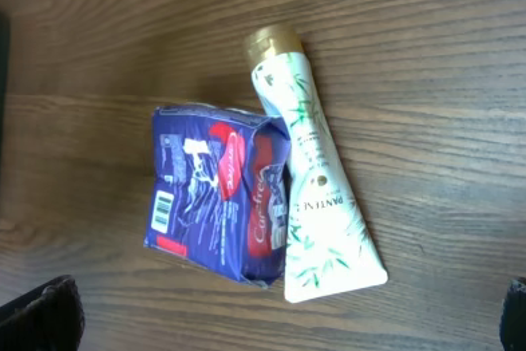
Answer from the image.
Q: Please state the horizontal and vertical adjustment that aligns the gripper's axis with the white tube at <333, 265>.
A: In gripper coordinates, pointing the fingers straight at the white tube at <333, 265> calls for a shift of 3.1 cm to the right and 14.3 cm down.
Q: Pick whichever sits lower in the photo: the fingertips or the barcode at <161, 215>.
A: In the photo, the fingertips appear lower than the barcode at <161, 215>.
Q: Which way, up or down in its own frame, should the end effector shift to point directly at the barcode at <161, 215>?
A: In the gripper's own frame, pointing straight at the barcode at <161, 215> requires the gripper to move down.
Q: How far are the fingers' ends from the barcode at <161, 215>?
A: The distance from the fingertips to the barcode at <161, 215> is 28.6 cm.
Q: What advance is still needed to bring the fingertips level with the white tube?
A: Along the gripper's pointing direction, the white tube lies ahead of the fingertips by 17.9 cm.
